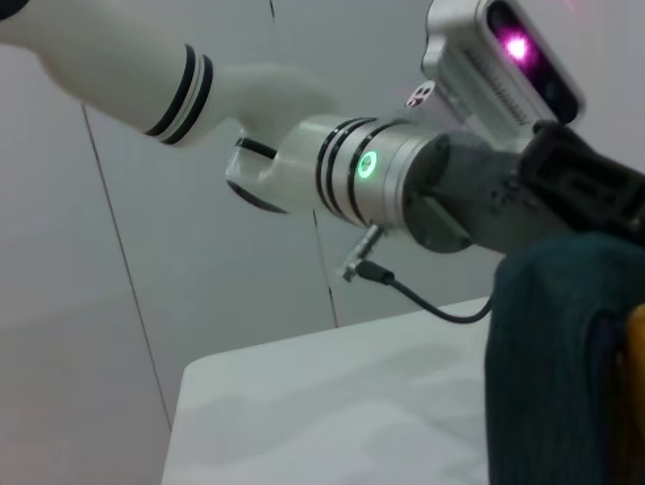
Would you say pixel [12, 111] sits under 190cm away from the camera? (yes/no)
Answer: yes
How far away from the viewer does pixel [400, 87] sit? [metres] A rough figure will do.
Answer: 1.46
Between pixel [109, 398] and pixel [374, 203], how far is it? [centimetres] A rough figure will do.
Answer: 130
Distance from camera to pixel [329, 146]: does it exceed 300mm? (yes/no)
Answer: yes
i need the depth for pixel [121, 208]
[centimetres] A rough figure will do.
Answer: 152
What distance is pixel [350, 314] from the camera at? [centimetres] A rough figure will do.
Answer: 160
